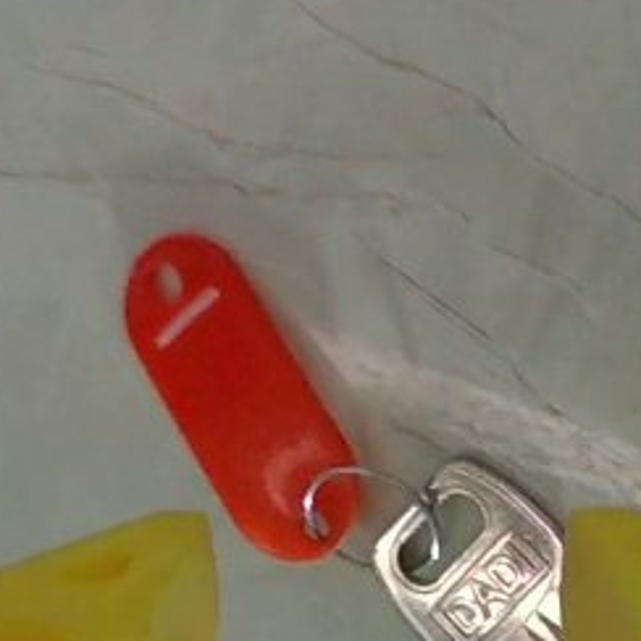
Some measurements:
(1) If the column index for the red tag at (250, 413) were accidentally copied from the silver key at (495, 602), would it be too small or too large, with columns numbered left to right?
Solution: too large
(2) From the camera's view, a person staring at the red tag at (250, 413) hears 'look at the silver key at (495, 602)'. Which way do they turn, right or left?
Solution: right
